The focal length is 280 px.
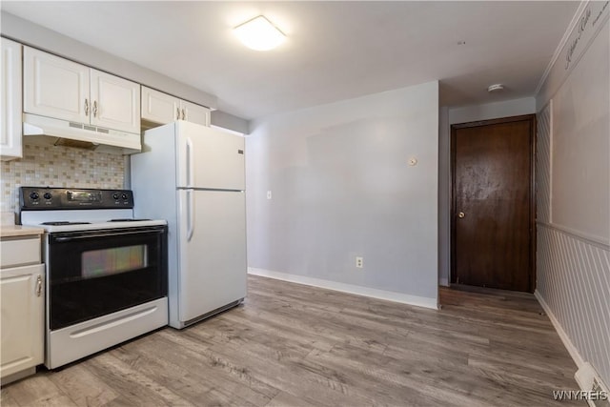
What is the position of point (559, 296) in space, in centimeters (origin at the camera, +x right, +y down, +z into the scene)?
(211, 77, 235)

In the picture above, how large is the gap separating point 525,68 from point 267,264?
3.59m

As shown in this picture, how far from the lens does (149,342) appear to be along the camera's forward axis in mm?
2164

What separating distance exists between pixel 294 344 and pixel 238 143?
6.14 ft

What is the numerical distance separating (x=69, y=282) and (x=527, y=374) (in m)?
2.95

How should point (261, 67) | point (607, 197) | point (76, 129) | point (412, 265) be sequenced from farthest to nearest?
point (412, 265) → point (261, 67) → point (76, 129) → point (607, 197)

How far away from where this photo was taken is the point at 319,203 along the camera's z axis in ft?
11.7

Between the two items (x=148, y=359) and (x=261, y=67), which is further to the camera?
(x=261, y=67)

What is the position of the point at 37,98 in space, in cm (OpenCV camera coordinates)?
(-182, -71, 194)

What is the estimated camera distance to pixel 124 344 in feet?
6.97

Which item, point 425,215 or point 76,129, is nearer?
point 76,129

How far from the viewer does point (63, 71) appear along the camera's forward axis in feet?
6.75

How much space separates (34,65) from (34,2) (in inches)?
15.8

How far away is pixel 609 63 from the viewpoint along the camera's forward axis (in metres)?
1.48

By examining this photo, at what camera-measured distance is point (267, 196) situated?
4027 mm

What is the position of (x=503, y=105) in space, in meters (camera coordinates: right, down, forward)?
(2.42, -1.19, 3.46)

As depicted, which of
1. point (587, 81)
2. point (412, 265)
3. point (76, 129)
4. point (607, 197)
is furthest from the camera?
point (412, 265)

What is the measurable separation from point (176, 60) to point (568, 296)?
11.8ft

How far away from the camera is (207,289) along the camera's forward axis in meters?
2.54

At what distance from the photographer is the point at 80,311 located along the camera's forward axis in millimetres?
1892

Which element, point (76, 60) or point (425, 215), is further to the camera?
point (425, 215)

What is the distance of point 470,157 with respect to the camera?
3631 millimetres

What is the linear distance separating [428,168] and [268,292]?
2.25 m
